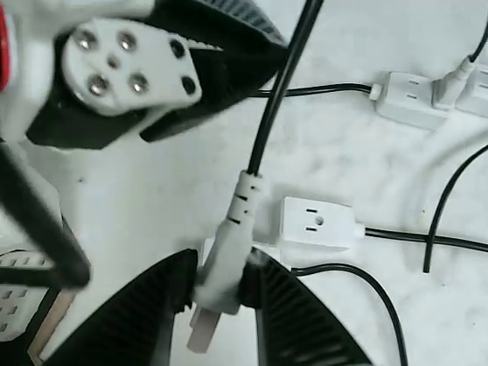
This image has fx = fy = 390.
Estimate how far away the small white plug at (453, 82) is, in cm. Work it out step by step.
Real size: about 1.5 cm
Opposite edges: (443, 77), (464, 89)
Apparent size = sqrt((464 - 443)^2 + (89 - 77)^2) = 24 px
Distance from the camera = focal length * real size / apparent size = 390 * 1.5 / 24 = 24.4 cm
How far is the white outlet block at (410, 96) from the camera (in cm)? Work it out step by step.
Real size: about 3.5 cm
Opposite edges: (404, 123), (416, 75)
Apparent size = sqrt((416 - 404)^2 + (123 - 75)^2) = 49 px
Distance from the camera = focal length * real size / apparent size = 390 * 3.5 / 49 = 27.9 cm
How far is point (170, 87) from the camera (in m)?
0.106
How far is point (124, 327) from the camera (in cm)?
9.5
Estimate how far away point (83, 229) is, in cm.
26.0
